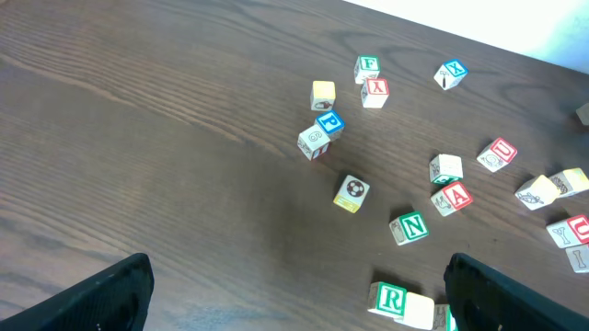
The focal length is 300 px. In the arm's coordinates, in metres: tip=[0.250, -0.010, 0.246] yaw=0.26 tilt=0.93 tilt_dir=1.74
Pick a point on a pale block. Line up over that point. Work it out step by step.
Pale block: pixel (314, 139)
Where the gripper would land: (268, 302)
Error right in the picture ≈ 0.048 m
Error up in the picture ≈ 0.190 m
Picture right, in the arm's axes = (cos(yaw), sin(yaw)) = (cos(0.26), sin(0.26)) = (0.966, 0.257)
Picture up, in the arm's axes = (-sin(yaw), cos(yaw)) = (-0.257, 0.966)
Move = error right * picture right + error up * picture up = 0.048 * (0.966, 0.257) + 0.190 * (-0.257, 0.966) = (-0.002, 0.196) m
Goal = tip + move = (0.250, -0.010) + (-0.002, 0.196) = (0.248, 0.186) m
Length of the move = sqrt((-0.002)^2 + 0.196^2) = 0.196 m
Already lined up (within 0.02 m)? 0.196 >= 0.02, so no
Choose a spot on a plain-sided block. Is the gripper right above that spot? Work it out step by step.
Plain-sided block: pixel (538, 192)
Where the gripper would land: (268, 302)
Error right in the picture ≈ 0.337 m
Error up in the picture ≈ 0.128 m
Picture right, in the arm's axes = (cos(yaw), sin(yaw)) = (cos(0.26), sin(0.26)) = (0.966, 0.257)
Picture up, in the arm's axes = (-sin(yaw), cos(yaw)) = (-0.257, 0.966)
Move = error right * picture right + error up * picture up = 0.337 * (0.966, 0.257) + 0.128 * (-0.257, 0.966) = (0.293, 0.210) m
Goal = tip + move = (0.250, -0.010) + (0.293, 0.210) = (0.543, 0.200) m
Length of the move = sqrt(0.293^2 + 0.210^2) = 0.360 m
Lined up (within 0.02 m)? 0.360 >= 0.02, so no
